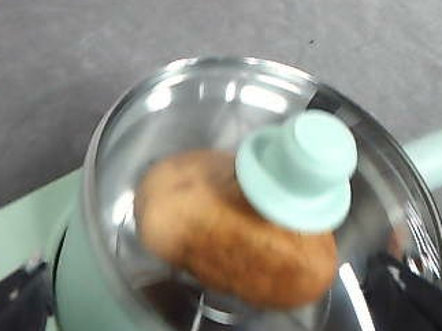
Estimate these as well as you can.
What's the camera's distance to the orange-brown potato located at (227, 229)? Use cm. About 25.1cm.
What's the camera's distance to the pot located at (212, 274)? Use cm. About 24.8cm.
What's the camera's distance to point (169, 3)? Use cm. About 53.2cm.
